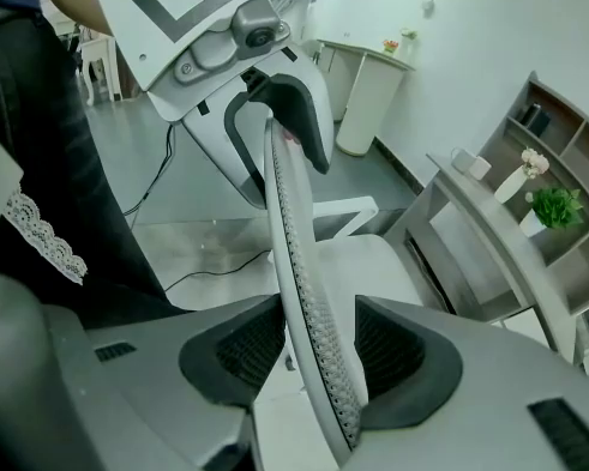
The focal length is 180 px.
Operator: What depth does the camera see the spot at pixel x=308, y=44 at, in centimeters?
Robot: 161.3 centimeters.
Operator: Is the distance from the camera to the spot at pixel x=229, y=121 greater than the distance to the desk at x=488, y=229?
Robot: Nope.
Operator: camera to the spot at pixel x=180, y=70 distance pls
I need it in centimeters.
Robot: 7.7 centimeters.
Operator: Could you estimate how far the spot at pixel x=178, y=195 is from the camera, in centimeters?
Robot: 79.6 centimeters.
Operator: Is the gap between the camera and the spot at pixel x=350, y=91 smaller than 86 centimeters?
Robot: Nope.
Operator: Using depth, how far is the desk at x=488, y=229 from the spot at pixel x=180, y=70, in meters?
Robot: 0.805 meters.
